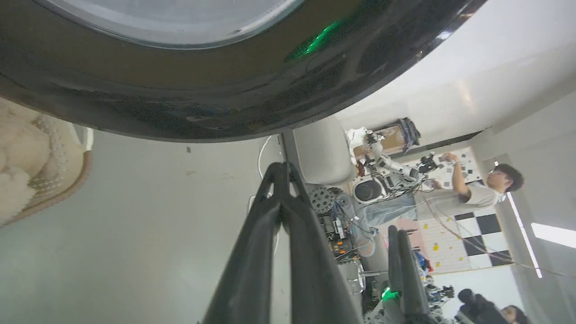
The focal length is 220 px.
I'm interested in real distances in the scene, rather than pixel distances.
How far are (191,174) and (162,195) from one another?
0.128m

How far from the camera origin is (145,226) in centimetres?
53.7

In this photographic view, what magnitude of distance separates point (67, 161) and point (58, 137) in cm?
4.4

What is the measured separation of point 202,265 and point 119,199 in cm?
32.4

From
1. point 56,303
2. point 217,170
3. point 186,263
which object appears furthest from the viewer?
point 217,170

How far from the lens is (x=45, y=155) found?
1.046 ft

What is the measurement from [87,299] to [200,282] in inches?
12.08

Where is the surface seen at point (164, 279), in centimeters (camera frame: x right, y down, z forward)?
(-31.2, 31.3, 54.8)

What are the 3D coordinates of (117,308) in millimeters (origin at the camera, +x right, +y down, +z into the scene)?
(-351, 318, 435)

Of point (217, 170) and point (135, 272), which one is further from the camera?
point (217, 170)

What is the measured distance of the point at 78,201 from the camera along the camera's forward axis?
421 mm

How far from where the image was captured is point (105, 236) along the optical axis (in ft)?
1.479

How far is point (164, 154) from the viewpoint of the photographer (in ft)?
2.099

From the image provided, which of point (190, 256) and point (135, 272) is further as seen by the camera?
point (190, 256)

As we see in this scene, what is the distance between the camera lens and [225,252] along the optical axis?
785 mm

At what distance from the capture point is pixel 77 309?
0.374 m

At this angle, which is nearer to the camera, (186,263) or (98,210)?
(98,210)

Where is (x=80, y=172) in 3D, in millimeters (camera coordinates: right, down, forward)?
(-302, 24, 311)

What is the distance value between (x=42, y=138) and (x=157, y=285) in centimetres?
41.1

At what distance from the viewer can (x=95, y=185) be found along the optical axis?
1.498 feet

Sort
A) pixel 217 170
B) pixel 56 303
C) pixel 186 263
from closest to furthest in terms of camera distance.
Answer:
pixel 56 303, pixel 186 263, pixel 217 170

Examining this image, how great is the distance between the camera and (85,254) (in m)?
0.410

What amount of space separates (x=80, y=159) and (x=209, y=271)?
20.86 inches
